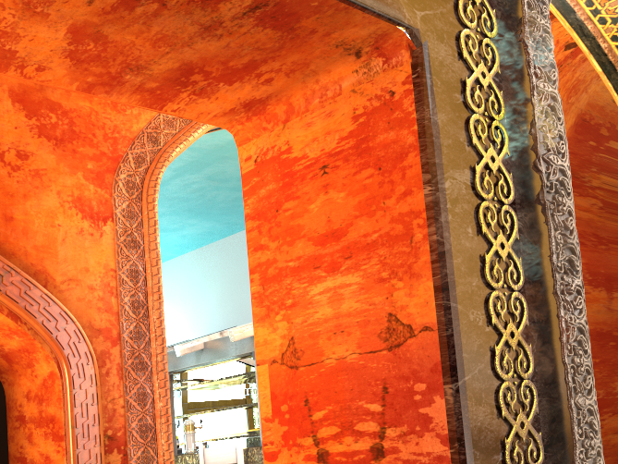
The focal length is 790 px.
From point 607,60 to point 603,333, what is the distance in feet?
14.5

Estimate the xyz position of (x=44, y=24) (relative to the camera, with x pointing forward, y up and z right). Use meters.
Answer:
(2.80, 0.64, -0.83)

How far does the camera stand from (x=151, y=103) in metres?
3.43

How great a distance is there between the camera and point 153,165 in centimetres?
587

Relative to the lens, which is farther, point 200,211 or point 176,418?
point 176,418

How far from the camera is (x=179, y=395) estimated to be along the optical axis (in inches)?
493

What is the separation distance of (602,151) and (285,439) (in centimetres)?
826

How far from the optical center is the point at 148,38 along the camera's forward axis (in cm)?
291

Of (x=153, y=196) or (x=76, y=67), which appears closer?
(x=76, y=67)

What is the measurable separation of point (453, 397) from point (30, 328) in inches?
129

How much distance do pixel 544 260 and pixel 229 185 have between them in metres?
7.30

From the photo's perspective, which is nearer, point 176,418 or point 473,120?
point 473,120

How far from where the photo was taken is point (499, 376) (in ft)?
9.13

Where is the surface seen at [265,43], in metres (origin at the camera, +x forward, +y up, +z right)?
(2.98, 0.66, -0.15)

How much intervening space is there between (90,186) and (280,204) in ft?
8.17

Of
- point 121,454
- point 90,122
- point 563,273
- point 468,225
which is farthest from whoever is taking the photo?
point 90,122

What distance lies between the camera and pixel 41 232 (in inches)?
209

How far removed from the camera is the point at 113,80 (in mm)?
3214

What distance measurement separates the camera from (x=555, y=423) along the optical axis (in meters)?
2.95

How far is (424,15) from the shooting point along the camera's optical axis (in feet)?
9.75

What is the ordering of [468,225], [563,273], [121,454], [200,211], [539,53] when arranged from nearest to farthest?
[468,225] < [563,273] < [539,53] < [121,454] < [200,211]

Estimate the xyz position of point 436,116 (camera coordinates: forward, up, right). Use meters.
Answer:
(2.89, 0.42, 0.45)

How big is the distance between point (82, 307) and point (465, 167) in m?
3.20
